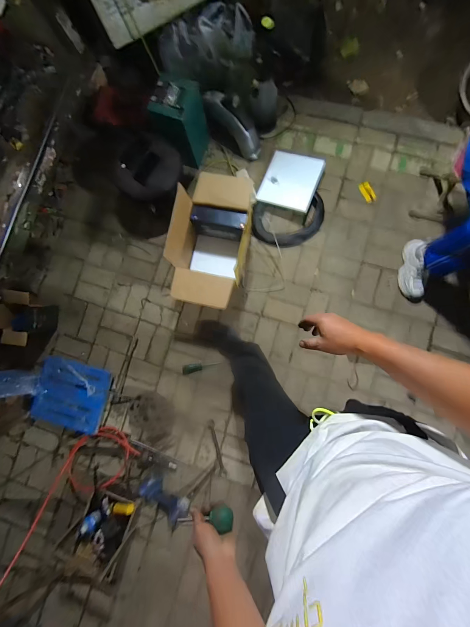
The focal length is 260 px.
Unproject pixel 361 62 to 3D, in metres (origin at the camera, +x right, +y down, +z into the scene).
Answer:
(0.672, -1.336, 1.406)

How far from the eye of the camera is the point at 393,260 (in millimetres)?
1244

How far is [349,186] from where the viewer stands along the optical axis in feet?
4.264

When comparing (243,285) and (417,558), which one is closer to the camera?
(417,558)

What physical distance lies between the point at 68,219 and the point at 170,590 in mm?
1880

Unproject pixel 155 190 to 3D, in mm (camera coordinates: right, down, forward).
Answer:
(-356, -551, 1186)

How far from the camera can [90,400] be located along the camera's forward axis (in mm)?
1252

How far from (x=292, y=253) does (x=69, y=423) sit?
135.2 centimetres

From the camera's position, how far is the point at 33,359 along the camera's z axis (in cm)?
128.2

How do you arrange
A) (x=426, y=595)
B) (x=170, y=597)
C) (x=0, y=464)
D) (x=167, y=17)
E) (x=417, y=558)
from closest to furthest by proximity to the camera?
(x=426, y=595) < (x=417, y=558) < (x=167, y=17) < (x=170, y=597) < (x=0, y=464)

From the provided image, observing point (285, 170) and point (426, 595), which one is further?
point (285, 170)

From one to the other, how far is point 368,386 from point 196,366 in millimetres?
798

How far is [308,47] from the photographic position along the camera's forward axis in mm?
1400

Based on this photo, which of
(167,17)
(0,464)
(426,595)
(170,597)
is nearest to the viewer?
(426,595)

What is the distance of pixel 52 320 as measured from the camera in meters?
1.338

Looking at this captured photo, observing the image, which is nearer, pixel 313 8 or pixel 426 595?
pixel 426 595

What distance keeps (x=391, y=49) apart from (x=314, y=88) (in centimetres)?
43.3

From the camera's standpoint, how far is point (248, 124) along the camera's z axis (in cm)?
123.4

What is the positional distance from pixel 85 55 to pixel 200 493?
6.712ft

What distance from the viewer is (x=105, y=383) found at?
4.187 feet

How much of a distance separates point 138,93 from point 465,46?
5.921 ft

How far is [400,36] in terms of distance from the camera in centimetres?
130.4

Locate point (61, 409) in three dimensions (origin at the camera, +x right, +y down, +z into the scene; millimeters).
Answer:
(-834, 459, 1270)
